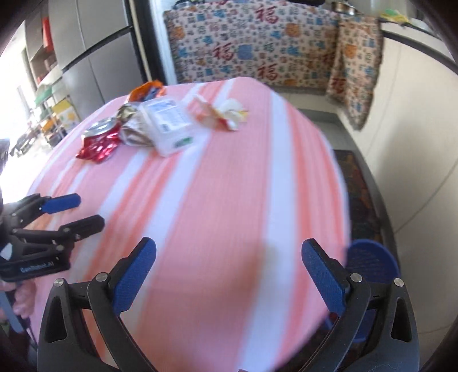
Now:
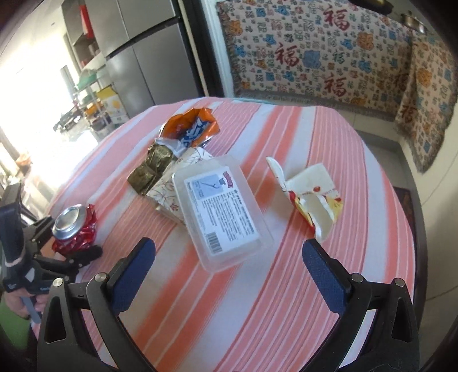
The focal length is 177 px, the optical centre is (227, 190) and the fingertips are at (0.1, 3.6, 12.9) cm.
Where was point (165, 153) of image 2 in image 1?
[131, 111]
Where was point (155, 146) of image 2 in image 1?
[124, 107]
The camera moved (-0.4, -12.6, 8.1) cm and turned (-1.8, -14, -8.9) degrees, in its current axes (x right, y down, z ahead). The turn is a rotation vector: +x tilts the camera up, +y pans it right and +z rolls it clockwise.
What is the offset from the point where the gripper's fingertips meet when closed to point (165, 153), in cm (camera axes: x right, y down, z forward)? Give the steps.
Same point in image 1: (131, 111)
Lens distortion: too large to triangulate
Estimated depth: about 21.3 cm
Right of the camera: about -7.8 cm
Down from the camera: about -4.7 cm
Offset = (right, down, depth) - fingertips = (-7.8, -4.7, 21.3) - (0.1, 3.6, 12.9) = (-7.9, -8.3, 8.4) cm
Between the fingers? no
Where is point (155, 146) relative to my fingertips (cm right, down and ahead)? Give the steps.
Same point in image 1: (124, 107)
Lens distortion: too large to triangulate
Estimated depth: about 21.1 cm
Right of the camera: about -9.3 cm
Down from the camera: about -5.7 cm
Offset = (right, down, depth) - fingertips = (-9.3, -5.7, 21.1) - (0.1, 3.6, 12.9) = (-9.4, -9.3, 8.2) cm
Between the fingers? no
